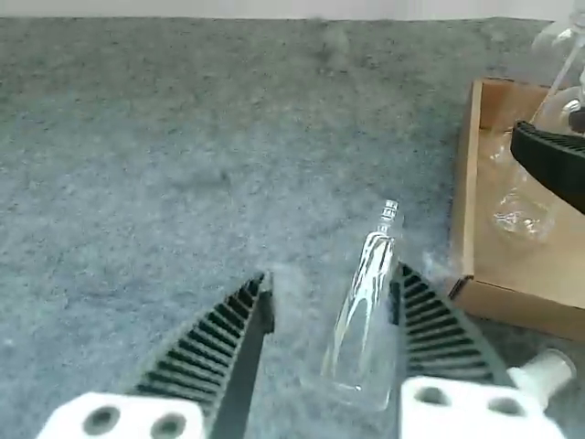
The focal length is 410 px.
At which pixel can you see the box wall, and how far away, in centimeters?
(466, 192), 22.6 centimeters

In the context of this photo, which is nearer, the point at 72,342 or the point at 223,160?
the point at 72,342

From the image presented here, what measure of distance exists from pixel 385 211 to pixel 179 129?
16.8 cm

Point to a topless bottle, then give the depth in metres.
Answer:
(365, 303), 0.236 metres

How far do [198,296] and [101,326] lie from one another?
5.6 cm

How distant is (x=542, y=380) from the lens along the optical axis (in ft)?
0.642

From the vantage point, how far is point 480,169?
0.929 feet

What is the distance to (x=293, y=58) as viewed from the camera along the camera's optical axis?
14.18 inches

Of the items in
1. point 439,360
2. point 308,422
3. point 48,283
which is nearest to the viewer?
point 439,360

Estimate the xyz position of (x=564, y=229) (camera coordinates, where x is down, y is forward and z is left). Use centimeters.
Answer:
(0.7, 25.5, -16.7)

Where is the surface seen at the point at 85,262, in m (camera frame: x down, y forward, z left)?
(0.028, 0.259, 0.129)

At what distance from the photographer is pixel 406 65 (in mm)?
349

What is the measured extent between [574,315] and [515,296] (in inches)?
1.14

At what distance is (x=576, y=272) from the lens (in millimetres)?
239

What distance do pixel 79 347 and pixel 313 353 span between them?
130 millimetres

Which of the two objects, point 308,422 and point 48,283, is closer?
point 308,422

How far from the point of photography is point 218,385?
8.7 cm

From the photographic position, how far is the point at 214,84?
345mm

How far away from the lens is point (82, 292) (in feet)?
0.813
